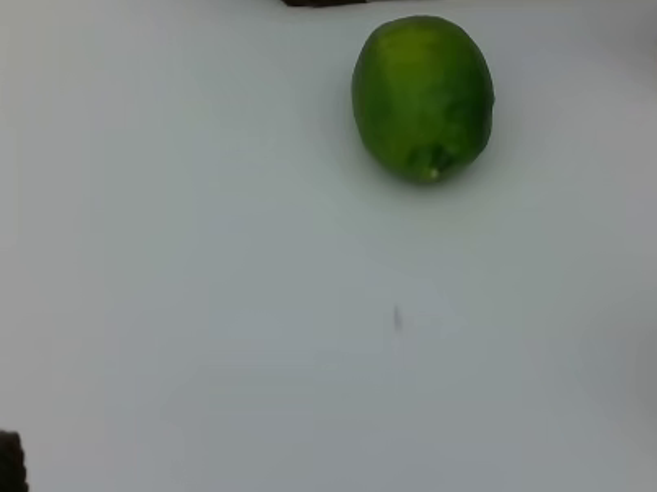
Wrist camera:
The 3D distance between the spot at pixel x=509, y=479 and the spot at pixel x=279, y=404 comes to 9.0 centimetres.
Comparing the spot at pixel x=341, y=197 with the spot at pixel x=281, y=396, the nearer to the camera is the spot at pixel x=281, y=396.
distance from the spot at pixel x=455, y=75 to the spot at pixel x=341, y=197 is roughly 7.6 centimetres
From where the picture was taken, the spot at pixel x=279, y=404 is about 38.7 centimetres away.
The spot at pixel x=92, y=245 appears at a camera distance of 43.4 centimetres.
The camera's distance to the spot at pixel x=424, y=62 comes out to 41.9 centimetres.
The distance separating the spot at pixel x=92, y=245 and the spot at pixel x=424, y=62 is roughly 16.5 centimetres.
